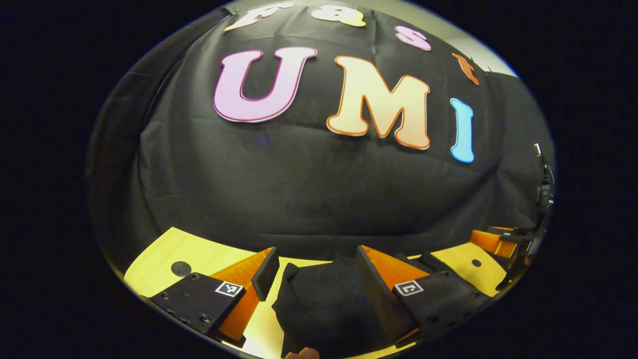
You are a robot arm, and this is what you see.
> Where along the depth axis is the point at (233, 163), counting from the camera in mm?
Roughly 387 mm
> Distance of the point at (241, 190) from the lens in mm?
Roughly 413 mm
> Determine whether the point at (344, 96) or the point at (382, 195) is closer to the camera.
The point at (344, 96)
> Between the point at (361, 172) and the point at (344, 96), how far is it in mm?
Roughly 230 mm
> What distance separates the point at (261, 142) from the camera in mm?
Roughly 373 mm
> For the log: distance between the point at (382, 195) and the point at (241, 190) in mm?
Roughly 406 mm
